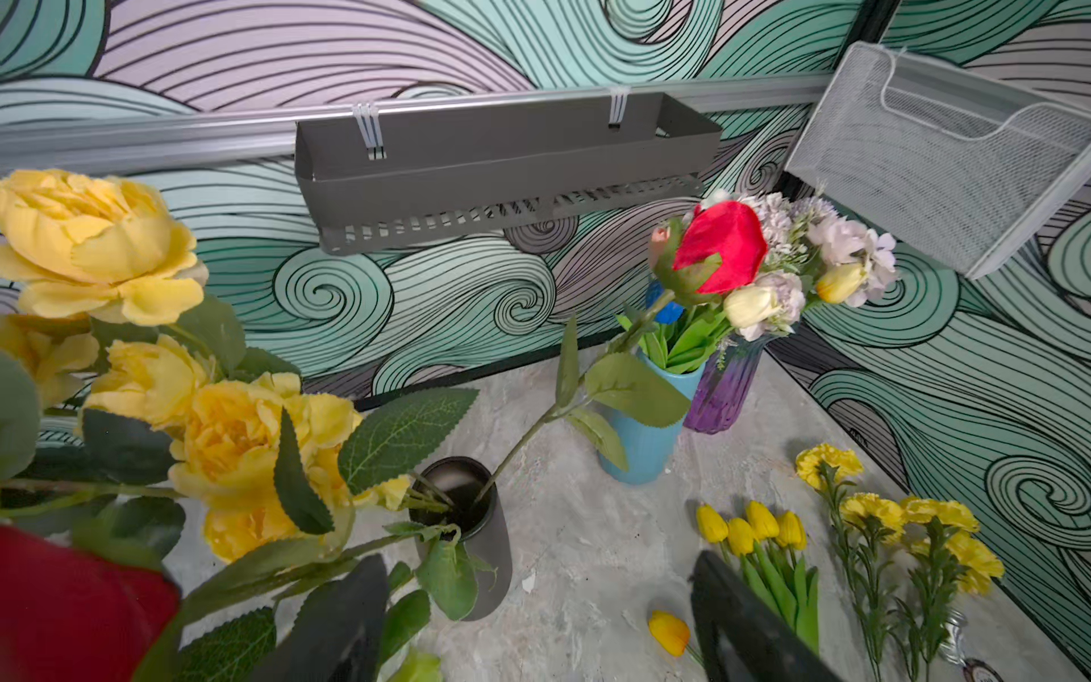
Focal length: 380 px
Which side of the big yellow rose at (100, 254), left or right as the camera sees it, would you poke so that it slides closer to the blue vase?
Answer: Left.
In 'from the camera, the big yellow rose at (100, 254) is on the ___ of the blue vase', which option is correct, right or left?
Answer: Left.
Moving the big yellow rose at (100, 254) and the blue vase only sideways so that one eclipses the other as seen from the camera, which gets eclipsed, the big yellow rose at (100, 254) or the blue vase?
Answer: The blue vase.
